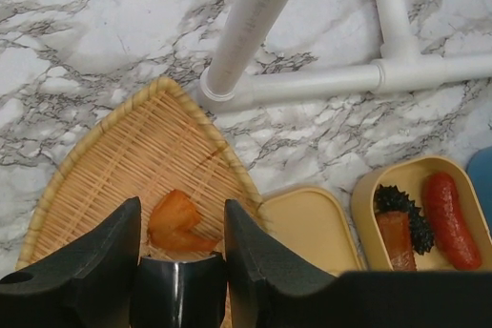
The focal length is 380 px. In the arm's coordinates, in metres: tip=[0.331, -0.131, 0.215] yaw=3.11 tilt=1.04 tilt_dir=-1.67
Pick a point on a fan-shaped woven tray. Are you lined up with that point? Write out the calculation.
Fan-shaped woven tray: pixel (156, 146)
Going straight down, the gripper lands at: (170, 216)
Error right in the image ≈ -0.012 m
Error up in the image ≈ 0.062 m
Image right, in the arm's axes = (cos(yaw), sin(yaw)) = (cos(3.11), sin(3.11)) = (-1.000, 0.032)
Image up, in the arm's axes = (-sin(yaw), cos(yaw)) = (-0.032, -1.000)
Move = error right × image right + error up × image up = -0.012 × (-1.000, 0.032) + 0.062 × (-0.032, -1.000) = (0.010, -0.062) m
Target = tip + move = (0.331, -0.131) + (0.010, -0.062) = (0.341, -0.193) m
Distance to move = √(0.010² + (-0.062)²) = 0.063 m
Lined up (within 0.02 m)? 0.063 ≥ 0.02, so no
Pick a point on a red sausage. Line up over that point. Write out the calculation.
Red sausage: pixel (454, 239)
Going straight down, the gripper lands at: (170, 216)
Error right in the image ≈ 0.261 m
Error up in the image ≈ -0.024 m
Image right, in the arm's axes = (cos(yaw), sin(yaw)) = (cos(3.11), sin(3.11)) = (-1.000, 0.032)
Image up, in the arm's axes = (-sin(yaw), cos(yaw)) = (-0.032, -1.000)
Move = error right × image right + error up × image up = 0.261 × (-1.000, 0.032) + (-0.024) × (-0.032, -1.000) = (-0.260, 0.032) m
Target = tip + move = (0.331, -0.131) + (-0.260, 0.032) = (0.071, -0.099) m
Distance to move = √((-0.260)² + 0.032²) = 0.262 m
Already lined up (within 0.02 m)? 0.262 ≥ 0.02, so no
